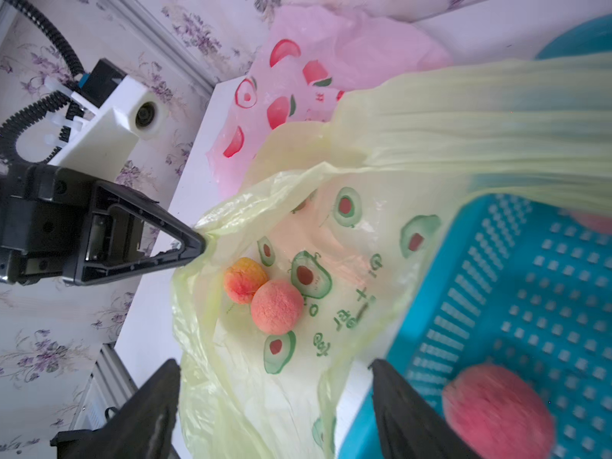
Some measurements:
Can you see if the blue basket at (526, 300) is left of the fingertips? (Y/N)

N.

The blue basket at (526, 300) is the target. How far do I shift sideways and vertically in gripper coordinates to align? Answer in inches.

right: 8.6, then down: 2.5

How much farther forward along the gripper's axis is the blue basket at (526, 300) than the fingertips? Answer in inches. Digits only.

4.4

